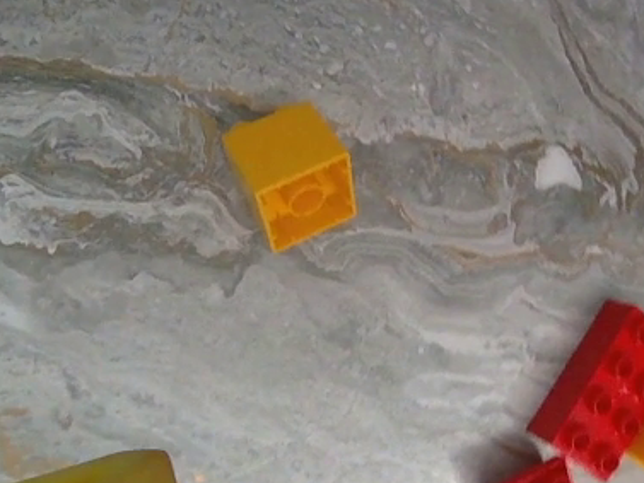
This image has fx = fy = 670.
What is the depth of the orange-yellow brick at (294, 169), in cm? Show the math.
Actual size ≈ 4.2 cm
Edges: (269, 115), (323, 231)
Size in pixels = √((323 - 269)² + (231 - 115)²) = 128 px
Distance = focal length · actual size / size in pixels = 670 · 4.2 / 128 = 22.0 cm
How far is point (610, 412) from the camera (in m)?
0.25
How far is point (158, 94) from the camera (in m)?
0.22
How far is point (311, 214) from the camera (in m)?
0.23
